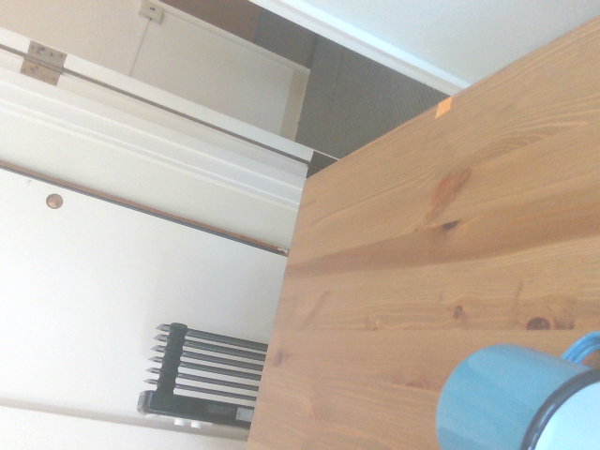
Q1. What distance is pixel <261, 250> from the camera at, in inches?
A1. 98.8

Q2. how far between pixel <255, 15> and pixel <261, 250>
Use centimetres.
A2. 162.3

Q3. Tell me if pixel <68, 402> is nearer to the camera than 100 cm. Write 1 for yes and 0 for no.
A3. 0

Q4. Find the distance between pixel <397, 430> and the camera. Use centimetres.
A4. 46.0

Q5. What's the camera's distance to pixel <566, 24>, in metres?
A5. 0.777

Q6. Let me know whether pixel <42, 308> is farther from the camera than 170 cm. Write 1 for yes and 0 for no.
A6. 1

